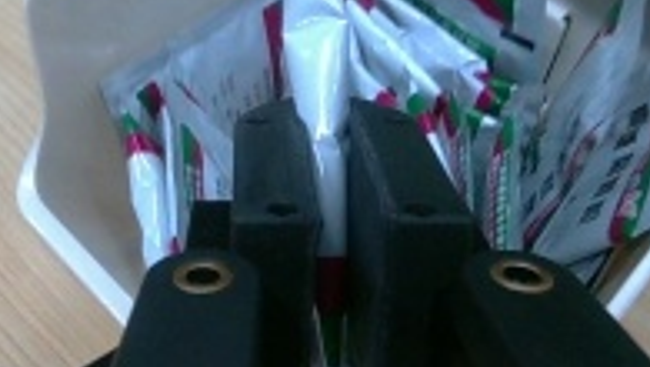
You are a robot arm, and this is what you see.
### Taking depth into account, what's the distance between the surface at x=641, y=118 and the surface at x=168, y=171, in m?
0.122 meters

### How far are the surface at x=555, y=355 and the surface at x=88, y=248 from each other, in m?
0.140 meters

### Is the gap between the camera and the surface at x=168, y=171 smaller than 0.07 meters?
nope

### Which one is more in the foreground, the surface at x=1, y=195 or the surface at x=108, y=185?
the surface at x=108, y=185

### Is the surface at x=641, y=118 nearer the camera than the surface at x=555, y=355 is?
nope

